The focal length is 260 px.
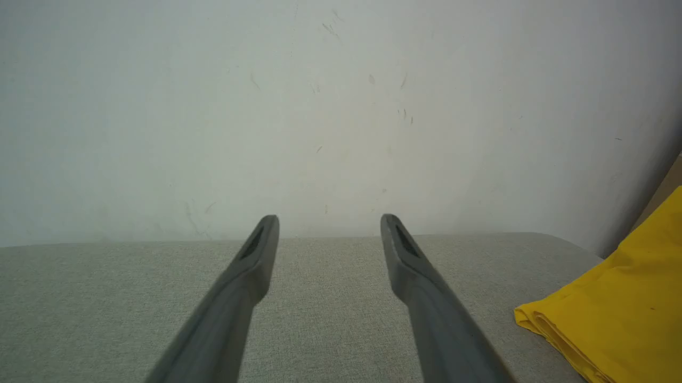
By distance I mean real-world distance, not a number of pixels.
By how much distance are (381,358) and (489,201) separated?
1.793ft

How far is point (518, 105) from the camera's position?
1.797 feet

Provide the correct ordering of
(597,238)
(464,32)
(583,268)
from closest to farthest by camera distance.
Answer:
1. (583,268)
2. (464,32)
3. (597,238)

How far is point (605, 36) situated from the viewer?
526mm

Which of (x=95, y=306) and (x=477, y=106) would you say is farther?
(x=477, y=106)

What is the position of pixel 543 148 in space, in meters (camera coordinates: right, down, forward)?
(0.480, -0.086, 0.608)

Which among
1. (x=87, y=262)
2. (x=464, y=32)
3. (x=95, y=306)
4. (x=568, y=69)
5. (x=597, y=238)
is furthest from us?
(x=597, y=238)

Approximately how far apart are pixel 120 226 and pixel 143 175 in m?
0.121

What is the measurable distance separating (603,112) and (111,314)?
975 mm

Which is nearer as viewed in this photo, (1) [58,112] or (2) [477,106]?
(1) [58,112]

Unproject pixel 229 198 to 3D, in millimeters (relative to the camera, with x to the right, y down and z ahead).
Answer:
(-210, 26, 500)

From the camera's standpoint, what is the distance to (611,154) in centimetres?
66.3

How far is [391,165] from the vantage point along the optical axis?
1.776 ft

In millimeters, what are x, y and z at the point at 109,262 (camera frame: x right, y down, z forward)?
(-283, 96, 314)

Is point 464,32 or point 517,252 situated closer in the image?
point 517,252

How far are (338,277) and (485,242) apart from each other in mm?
256

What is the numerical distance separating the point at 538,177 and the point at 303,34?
0.637m

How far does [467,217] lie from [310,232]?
0.387 m

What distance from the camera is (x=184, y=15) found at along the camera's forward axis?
0.371m

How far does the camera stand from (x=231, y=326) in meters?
0.062

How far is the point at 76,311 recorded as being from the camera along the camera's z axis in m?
0.237

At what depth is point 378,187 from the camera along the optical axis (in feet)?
1.826

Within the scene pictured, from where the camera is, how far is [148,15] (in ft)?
1.186
